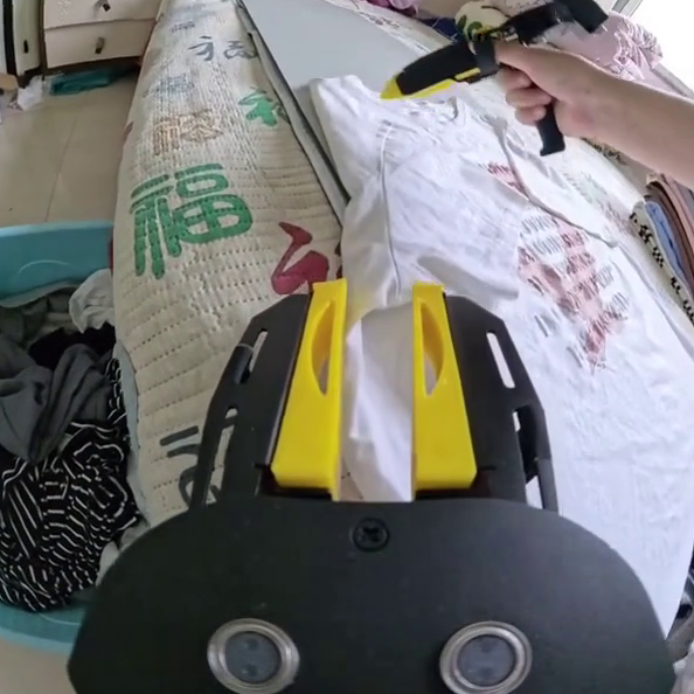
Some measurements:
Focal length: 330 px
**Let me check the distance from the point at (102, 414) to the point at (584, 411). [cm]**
50.5 cm

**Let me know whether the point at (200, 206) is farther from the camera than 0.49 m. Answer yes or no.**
No

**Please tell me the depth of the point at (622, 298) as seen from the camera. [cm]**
30.5 cm

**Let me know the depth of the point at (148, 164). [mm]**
222 mm

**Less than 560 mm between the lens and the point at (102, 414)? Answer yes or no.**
Yes

